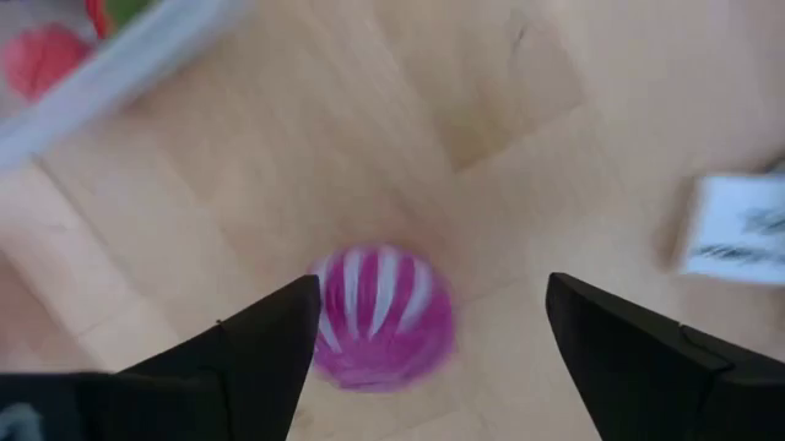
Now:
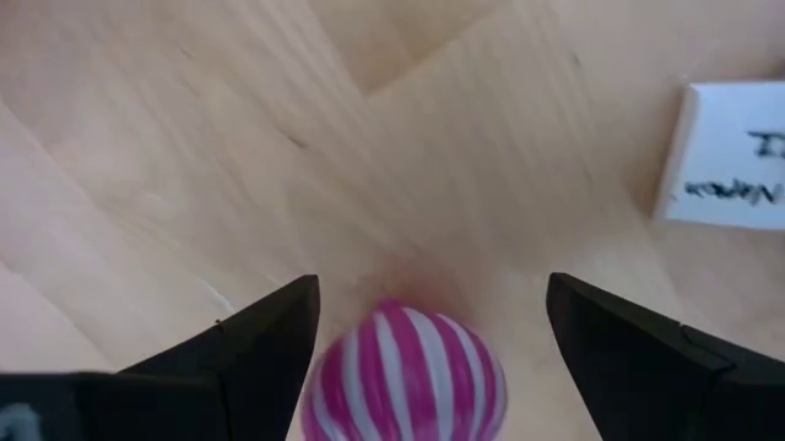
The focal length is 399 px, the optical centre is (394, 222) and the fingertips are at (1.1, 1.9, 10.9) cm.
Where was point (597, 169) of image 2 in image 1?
[628, 233]
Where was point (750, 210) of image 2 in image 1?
[753, 268]
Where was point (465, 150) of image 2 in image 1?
[526, 214]
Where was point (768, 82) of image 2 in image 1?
[763, 177]
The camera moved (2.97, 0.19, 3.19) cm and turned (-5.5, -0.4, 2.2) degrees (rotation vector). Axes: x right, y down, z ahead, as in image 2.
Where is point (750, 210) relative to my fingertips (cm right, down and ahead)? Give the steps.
In image 1: (753, 268)
Lens distortion: small
Without the rotation = (753, 268) rotated by (5.5, 0.4, -2.2) degrees = (757, 216)
Shift in x = 757 − 750 = 7 px, too small to triangulate
Estimated depth ≈ 10.3 cm
Right of the camera = (x − centre x) × depth ÷ focal length = (750 − 394) × 10.3 ÷ 399 = 9.2 cm
Down from the camera = (y − centre y) × depth ÷ focal length = (210 − 222) × 10.3 ÷ 399 = -0.3 cm
From the fingertips = (right, down, depth) − fingertips = (9.2, -0.3, 10.3) − (1.1, 1.9, 10.9) = (8.1, -2.2, -0.6) cm
If I closed now, would that point be between the fingertips? no
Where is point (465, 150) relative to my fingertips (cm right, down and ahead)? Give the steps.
In image 1: (526, 214)
Lens distortion: small
Without the rotation = (526, 214) rotated by (5.5, 0.4, -2.2) degrees = (529, 170)
Shift in x = 529 − 465 = 64 px
Pixels from centre = 529 − 394 = 135 px
Depth = (focal length × move right − pixels from centre × move ahead) ÷ shift = (399 × 2.97 − 135 × 3.19) ÷ 64 = (1185.03 − 430.65) ÷ 64 = 754.38 ÷ 64 = 11.8 cm
Right of the camera = (x − centre x) × depth ÷ focal length = (465 − 394) × 11.8 ÷ 399 = 2.1 cm
Down from the camera = (y − centre y) × depth ÷ focal length = (150 − 222) × 11.8 ÷ 399 = -2.1 cm
From the fingertips = (right, down, depth) − fingertips = (2.1, -2.1, 11.8) − (1.1, 1.9, 10.9) = (1.0, -4.0, 0.9) cm
If I closed now, would that point be between the fingertips? no
